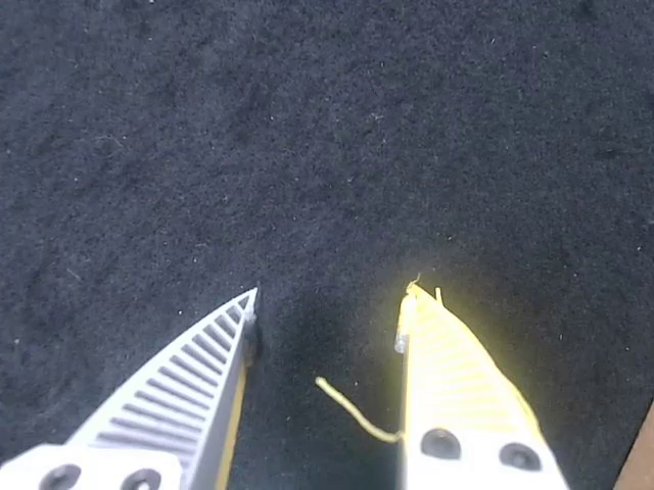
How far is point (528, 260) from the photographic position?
0.165m

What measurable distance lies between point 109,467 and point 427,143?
0.466 feet

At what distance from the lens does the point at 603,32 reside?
0.620 ft

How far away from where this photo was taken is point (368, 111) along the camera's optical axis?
0.169 m

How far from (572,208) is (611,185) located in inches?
0.76

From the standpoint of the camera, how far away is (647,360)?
16.3 cm

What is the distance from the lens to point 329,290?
15.5 centimetres

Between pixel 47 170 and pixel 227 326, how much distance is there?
9.1 cm

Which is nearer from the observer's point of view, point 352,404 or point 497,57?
point 352,404

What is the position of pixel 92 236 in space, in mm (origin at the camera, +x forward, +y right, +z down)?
(150, -72, -1)

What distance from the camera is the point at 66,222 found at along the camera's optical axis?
150 mm

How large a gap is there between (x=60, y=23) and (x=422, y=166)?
0.138 meters

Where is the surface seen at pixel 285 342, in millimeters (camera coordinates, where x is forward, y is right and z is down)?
(150, -10, 33)

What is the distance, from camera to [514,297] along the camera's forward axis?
0.162 metres

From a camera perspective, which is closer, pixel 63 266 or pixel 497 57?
pixel 63 266

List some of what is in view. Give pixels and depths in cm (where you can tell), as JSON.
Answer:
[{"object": "black table cover", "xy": [308, 123], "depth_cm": 16.6}, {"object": "loose yellow thread", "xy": [353, 413]}]

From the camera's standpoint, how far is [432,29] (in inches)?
7.06

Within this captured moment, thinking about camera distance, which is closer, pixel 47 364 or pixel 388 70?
pixel 47 364
